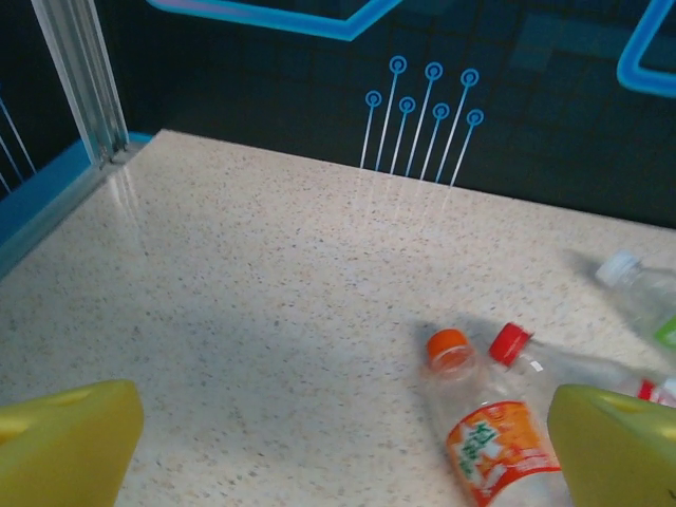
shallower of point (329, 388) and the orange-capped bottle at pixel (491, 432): orange-capped bottle at pixel (491, 432)
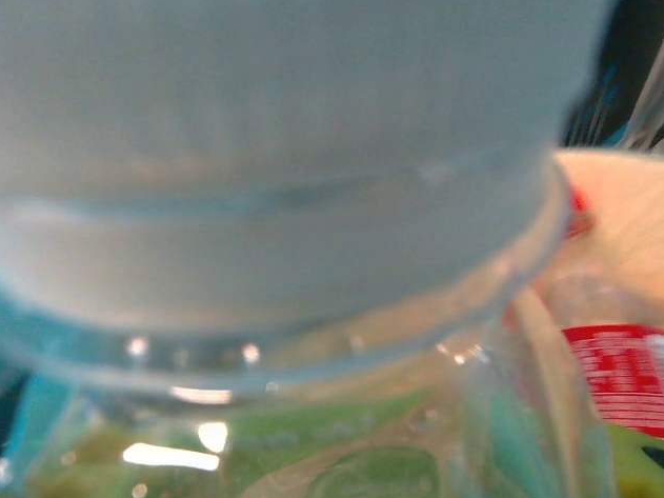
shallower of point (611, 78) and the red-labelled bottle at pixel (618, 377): red-labelled bottle at pixel (618, 377)
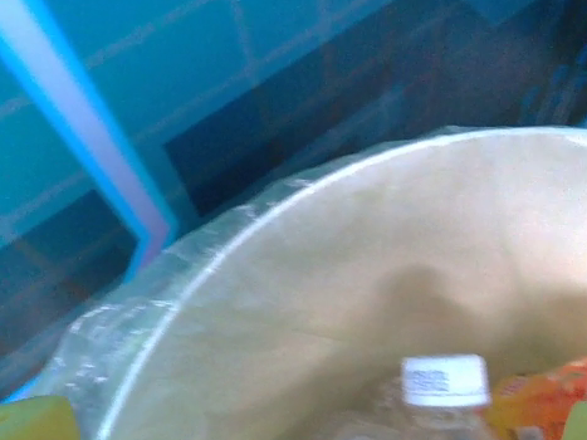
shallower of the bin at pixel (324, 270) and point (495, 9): bin at pixel (324, 270)
